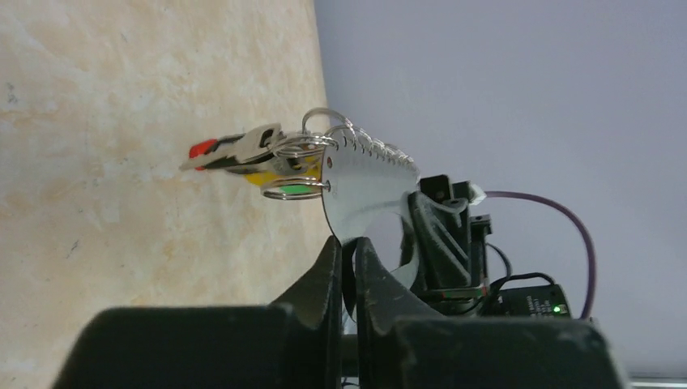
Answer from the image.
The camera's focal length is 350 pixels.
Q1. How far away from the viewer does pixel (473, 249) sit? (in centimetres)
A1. About 28.2cm.

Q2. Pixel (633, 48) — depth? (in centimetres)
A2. About 64.9cm.

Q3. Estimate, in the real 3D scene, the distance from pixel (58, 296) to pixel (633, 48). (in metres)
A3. About 0.893m.

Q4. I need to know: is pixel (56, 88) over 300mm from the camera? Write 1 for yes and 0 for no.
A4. 0

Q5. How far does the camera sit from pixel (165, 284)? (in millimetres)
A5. About 254mm.

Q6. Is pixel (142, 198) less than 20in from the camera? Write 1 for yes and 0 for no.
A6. 1

